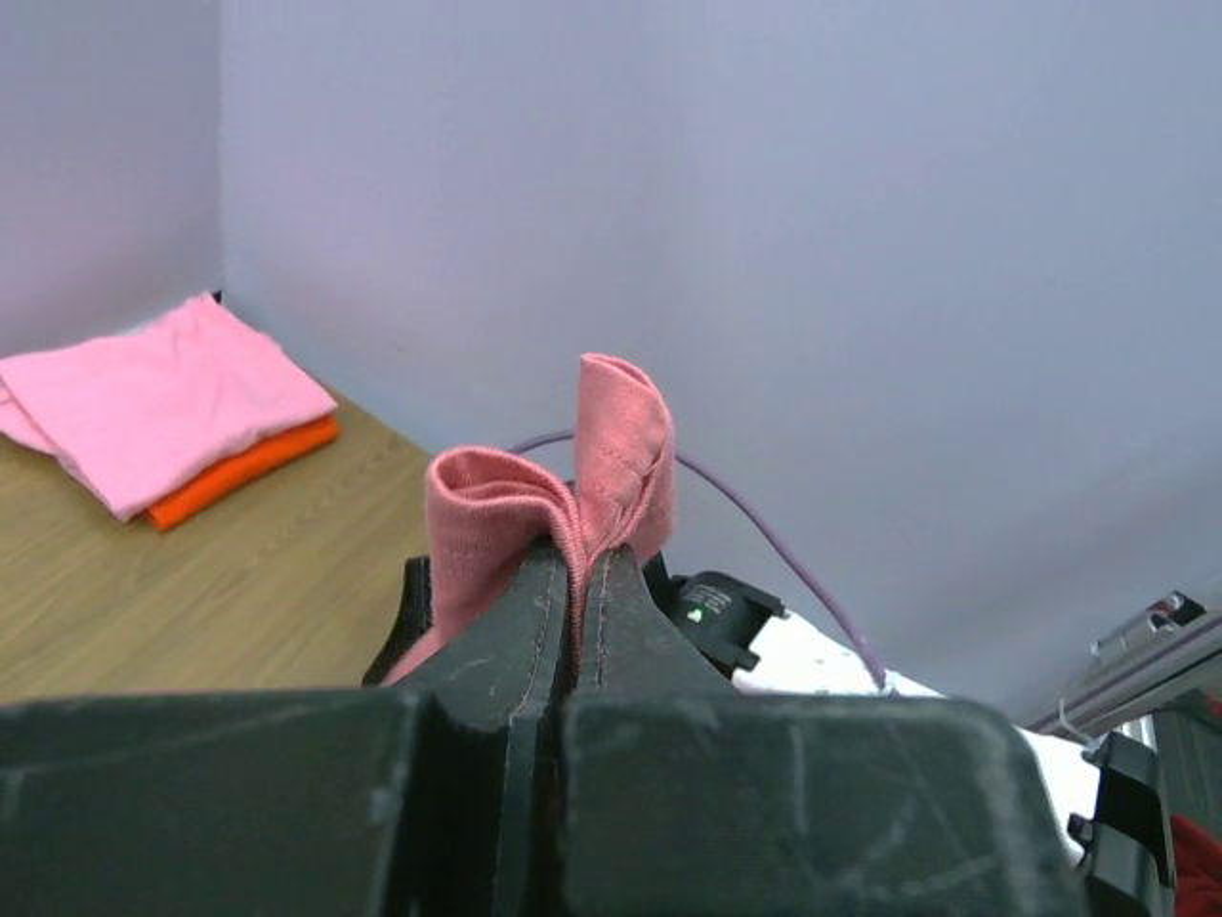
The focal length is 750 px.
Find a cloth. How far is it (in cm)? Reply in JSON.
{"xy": [138, 409], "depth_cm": 70.5}
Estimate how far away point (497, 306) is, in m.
0.76
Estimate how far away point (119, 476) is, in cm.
66.1
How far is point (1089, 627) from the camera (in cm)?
67.3
